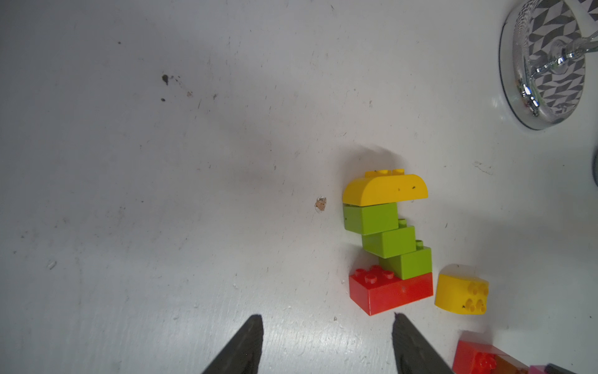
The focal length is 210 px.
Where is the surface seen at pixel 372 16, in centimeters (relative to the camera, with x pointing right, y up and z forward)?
(5.3, 16.0, 19.5)

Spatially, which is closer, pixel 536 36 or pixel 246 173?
pixel 246 173

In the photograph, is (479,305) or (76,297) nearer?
(76,297)

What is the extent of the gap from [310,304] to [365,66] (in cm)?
20.4

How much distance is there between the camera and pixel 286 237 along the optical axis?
167mm

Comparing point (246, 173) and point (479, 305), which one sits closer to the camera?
point (246, 173)

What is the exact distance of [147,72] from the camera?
0.136m

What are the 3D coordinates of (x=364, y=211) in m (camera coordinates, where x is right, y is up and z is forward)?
(0.037, -0.009, 0.158)

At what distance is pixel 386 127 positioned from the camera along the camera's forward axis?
0.658ft

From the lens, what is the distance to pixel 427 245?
218 millimetres

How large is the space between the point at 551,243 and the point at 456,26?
30.8 centimetres

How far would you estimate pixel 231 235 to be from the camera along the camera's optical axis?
15.3 cm

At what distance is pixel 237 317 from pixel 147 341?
0.056 meters

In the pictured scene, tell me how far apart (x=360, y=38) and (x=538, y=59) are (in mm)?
231

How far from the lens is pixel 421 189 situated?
0.171m

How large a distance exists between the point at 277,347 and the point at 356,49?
0.247m

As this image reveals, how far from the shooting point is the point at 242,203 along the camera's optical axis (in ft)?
0.511

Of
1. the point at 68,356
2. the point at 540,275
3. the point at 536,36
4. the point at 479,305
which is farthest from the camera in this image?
the point at 540,275

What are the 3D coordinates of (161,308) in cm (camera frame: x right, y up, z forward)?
(-10.2, -6.8, 13.9)

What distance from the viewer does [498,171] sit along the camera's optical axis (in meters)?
0.258

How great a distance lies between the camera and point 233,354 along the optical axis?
70 mm

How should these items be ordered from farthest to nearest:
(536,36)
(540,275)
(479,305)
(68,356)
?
(540,275)
(536,36)
(479,305)
(68,356)

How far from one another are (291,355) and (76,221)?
0.168m
